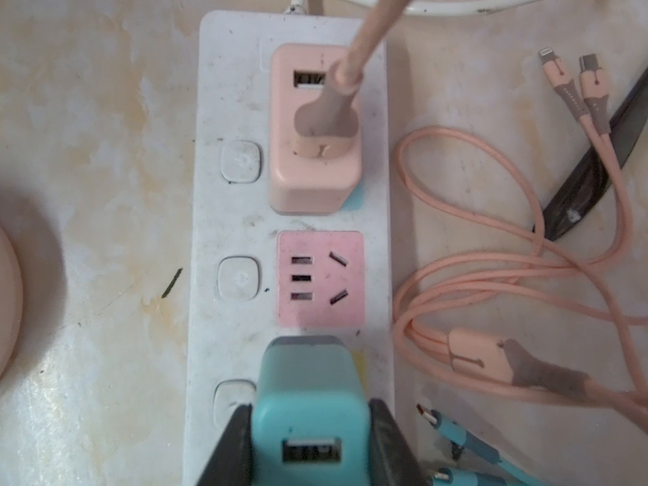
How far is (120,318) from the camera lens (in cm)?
16.4

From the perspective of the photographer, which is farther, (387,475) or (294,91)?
(294,91)

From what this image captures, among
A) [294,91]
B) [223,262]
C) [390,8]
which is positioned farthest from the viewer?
[223,262]

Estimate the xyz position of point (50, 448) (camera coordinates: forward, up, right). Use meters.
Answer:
(0.159, -0.078, -0.113)

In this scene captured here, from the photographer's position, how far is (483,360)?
0.12 meters

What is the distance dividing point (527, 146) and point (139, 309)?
201 millimetres

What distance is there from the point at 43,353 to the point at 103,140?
0.294 ft

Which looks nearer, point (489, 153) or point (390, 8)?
point (390, 8)

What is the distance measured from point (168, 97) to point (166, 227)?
5.8 centimetres

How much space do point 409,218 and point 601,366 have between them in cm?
11.5

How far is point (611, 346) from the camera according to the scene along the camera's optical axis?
193mm

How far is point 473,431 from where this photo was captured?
0.600 feet

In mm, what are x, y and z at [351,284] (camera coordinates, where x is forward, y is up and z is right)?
(148, -14, 10)

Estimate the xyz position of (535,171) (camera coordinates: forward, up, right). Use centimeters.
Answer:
(19.3, 3.5, 10.7)

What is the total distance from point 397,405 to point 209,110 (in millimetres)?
145

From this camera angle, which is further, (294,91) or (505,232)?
(505,232)

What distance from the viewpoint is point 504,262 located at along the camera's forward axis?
18.7 cm

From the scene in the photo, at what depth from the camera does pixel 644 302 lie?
0.20 metres

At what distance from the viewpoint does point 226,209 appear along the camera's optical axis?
0.14m

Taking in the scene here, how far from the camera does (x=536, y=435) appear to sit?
186mm

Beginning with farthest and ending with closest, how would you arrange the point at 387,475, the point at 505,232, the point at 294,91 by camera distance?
the point at 505,232
the point at 294,91
the point at 387,475

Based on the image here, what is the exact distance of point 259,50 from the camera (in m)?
0.15

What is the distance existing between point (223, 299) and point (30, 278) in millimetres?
91
